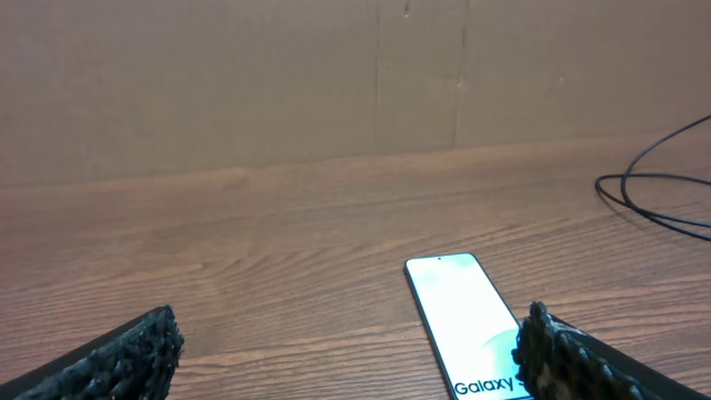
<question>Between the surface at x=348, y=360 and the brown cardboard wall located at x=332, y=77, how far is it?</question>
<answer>43.3 centimetres</answer>
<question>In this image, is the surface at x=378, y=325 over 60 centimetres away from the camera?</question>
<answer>no</answer>
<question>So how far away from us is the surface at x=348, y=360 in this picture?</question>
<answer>28.1 centimetres</answer>
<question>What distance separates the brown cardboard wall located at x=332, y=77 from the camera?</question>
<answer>57.1 centimetres</answer>
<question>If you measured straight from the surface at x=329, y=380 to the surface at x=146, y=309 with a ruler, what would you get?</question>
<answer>18.8 centimetres</answer>
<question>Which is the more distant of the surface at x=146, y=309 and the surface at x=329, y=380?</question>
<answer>the surface at x=146, y=309</answer>
